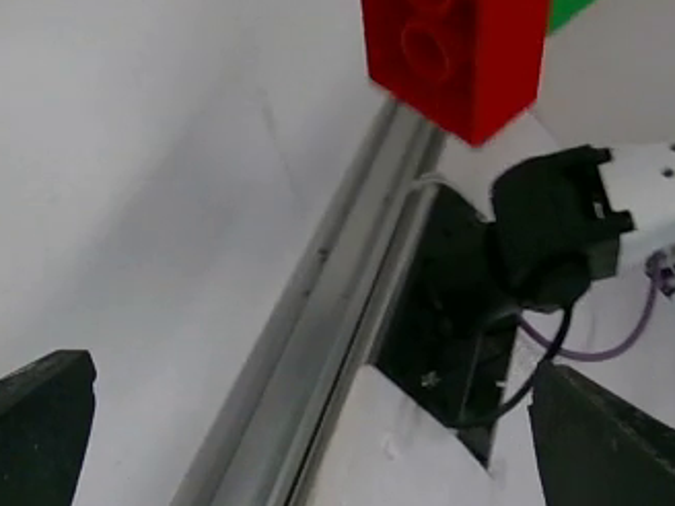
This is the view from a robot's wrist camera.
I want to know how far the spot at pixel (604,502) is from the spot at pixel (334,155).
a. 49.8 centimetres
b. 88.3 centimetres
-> a
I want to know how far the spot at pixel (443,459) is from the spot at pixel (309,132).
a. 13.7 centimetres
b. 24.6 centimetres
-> b
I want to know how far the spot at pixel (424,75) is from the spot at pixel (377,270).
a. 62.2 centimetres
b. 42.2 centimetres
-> b
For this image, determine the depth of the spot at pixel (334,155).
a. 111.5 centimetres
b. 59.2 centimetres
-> b
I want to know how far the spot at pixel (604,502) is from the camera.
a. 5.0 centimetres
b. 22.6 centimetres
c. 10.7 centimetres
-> c
